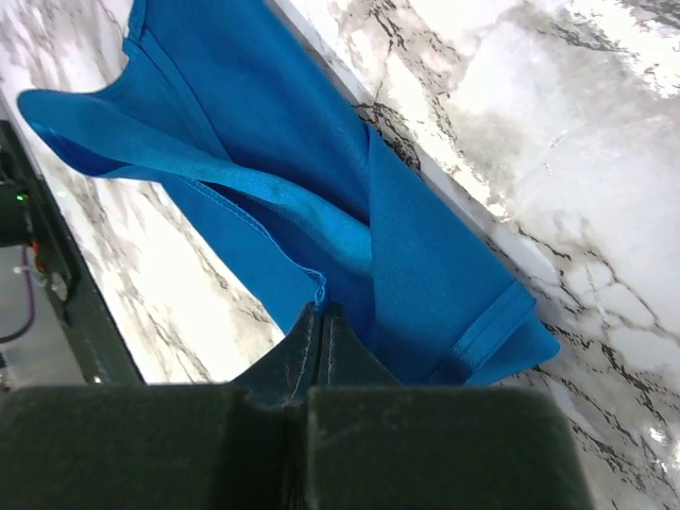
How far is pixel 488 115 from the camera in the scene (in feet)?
0.409

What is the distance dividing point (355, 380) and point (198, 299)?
0.201 metres

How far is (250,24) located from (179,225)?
0.424 ft

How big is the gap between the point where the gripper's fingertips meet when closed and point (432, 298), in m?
0.041

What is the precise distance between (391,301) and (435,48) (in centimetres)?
8.0

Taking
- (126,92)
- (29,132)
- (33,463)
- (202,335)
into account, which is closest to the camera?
(33,463)

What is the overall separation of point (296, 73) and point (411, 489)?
156 millimetres

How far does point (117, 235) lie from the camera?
316 millimetres

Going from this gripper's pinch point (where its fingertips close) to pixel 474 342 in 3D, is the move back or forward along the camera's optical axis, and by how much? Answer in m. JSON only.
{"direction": "back", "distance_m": 0.026}

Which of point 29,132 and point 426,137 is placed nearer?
point 426,137

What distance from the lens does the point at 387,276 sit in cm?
13.2

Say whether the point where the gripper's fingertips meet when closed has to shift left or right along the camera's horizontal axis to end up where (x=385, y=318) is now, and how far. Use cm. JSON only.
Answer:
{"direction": "right", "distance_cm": 1.9}

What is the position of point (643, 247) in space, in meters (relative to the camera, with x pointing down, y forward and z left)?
(-0.003, 0.107, -0.078)

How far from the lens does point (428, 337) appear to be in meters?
0.127

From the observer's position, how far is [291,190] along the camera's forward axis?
0.528 ft

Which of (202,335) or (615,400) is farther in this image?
(202,335)

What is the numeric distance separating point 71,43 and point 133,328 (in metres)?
0.217

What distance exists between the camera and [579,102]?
10.9cm

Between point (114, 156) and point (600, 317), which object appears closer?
point (600, 317)

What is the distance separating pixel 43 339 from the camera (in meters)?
0.530

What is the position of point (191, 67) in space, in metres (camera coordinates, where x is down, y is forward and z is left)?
(-0.093, 0.202, 0.074)

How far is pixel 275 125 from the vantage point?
17.4 centimetres

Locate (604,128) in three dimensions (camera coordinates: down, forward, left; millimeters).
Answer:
(-33, 107, -68)

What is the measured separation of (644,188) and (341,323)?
0.283ft

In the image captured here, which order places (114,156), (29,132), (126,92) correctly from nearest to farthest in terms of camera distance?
(114,156)
(126,92)
(29,132)

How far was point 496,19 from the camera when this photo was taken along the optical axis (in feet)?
0.384

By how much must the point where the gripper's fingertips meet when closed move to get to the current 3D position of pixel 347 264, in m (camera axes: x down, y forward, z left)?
(-0.017, 0.009, -0.008)
